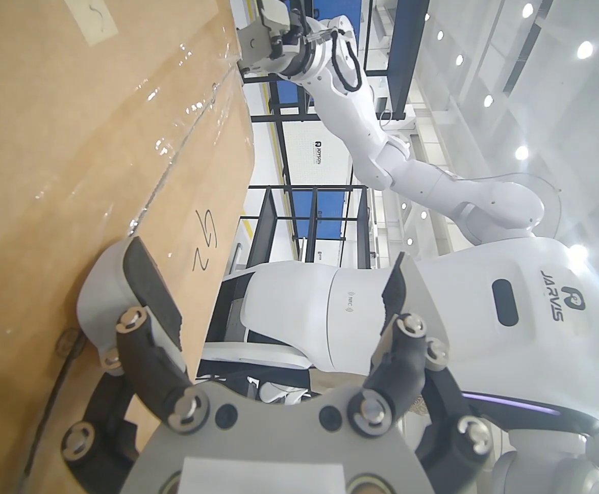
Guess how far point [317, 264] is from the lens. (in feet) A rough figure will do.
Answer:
2 feet
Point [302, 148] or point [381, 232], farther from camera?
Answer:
point [381, 232]
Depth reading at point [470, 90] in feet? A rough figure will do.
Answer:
15 feet
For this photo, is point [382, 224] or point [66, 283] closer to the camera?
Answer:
point [66, 283]
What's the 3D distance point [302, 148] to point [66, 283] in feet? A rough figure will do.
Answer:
11 feet
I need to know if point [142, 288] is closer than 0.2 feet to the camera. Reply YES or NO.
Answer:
NO
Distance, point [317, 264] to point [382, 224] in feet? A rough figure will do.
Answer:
15 feet
